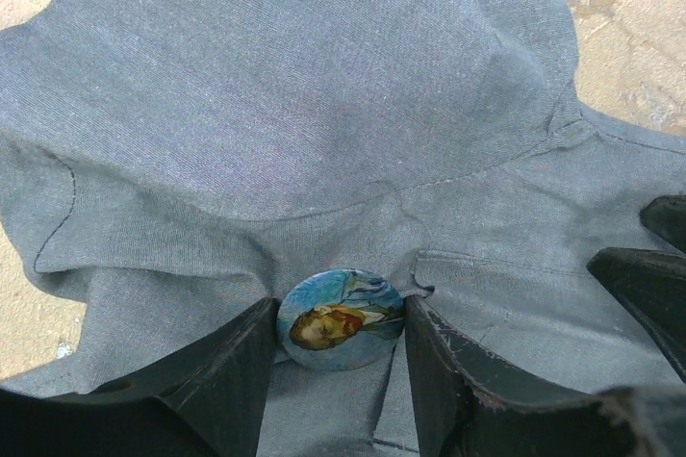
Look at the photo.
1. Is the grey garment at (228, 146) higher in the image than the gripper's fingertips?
Yes.
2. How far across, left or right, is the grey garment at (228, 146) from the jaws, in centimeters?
Something like 3.0 cm left.
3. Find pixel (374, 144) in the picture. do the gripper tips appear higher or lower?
The gripper tips are lower in the picture.
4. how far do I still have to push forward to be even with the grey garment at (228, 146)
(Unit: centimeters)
Around 1.5 cm to go.
